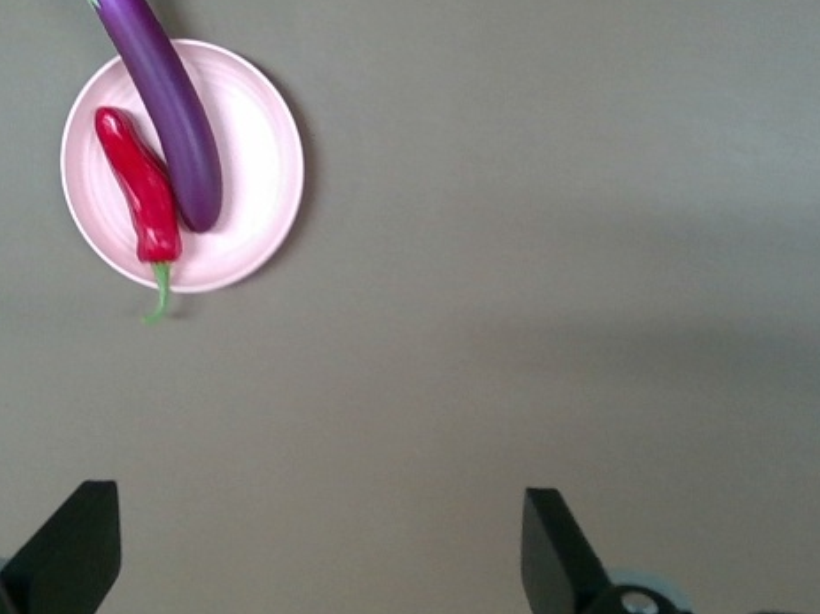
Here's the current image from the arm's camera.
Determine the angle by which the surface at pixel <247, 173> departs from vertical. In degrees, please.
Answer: 86
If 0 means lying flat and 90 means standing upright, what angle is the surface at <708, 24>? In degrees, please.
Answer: 0
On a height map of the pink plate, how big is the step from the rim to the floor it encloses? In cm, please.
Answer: 2
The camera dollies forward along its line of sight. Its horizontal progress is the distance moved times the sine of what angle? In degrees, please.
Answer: 11
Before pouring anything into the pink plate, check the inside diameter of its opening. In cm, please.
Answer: 19
